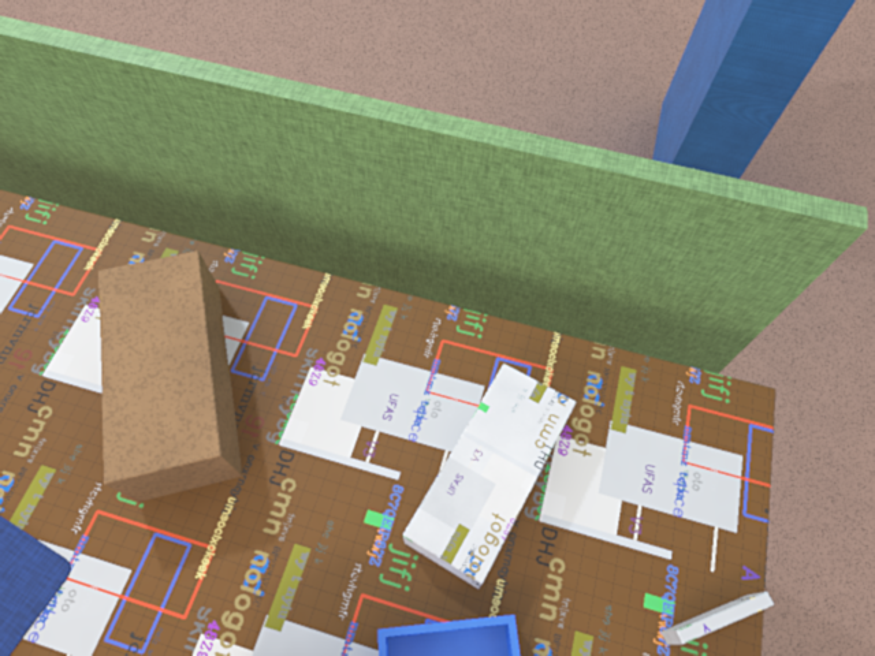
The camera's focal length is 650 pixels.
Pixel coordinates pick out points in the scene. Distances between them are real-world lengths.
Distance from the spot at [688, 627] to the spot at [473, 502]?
0.158 metres
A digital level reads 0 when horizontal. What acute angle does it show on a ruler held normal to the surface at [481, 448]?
90°
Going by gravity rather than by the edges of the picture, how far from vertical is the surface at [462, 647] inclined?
90°
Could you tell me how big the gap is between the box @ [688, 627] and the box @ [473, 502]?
0.121 metres
